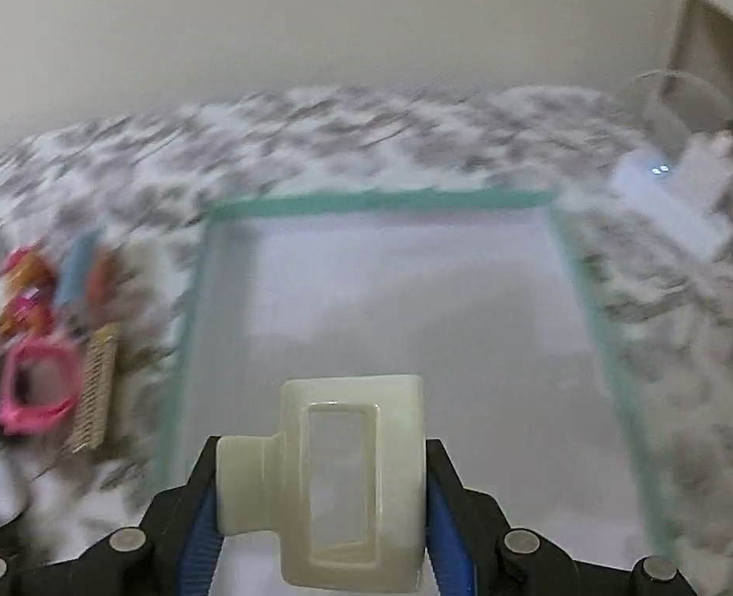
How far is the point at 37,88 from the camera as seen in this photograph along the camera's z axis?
0.42 m

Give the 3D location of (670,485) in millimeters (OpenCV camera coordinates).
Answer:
(170, 98, 211)

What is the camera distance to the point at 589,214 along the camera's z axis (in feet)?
1.13

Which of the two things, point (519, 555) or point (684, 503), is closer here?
point (519, 555)

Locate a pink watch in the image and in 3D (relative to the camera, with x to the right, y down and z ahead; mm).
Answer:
(37, 386), at (-204, 54, 245)

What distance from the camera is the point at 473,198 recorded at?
312mm

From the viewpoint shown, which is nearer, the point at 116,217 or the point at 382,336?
the point at 382,336

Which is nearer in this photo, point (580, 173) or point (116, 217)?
point (116, 217)

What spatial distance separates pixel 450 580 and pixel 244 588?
14.6 cm

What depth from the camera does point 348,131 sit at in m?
0.41

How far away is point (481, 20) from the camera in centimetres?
44.5

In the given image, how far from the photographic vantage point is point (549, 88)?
1.583ft

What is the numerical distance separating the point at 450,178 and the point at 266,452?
305mm

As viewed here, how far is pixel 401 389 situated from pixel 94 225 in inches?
12.93

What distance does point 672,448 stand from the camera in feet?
0.74

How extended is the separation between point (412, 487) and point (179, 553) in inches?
1.99

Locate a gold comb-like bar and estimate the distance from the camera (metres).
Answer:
[96,397], 0.223 metres

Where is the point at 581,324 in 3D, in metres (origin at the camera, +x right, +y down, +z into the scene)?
(0.132, 0.015, 0.275)

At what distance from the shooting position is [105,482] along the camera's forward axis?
21.2 centimetres

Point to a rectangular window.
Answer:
(346, 448)
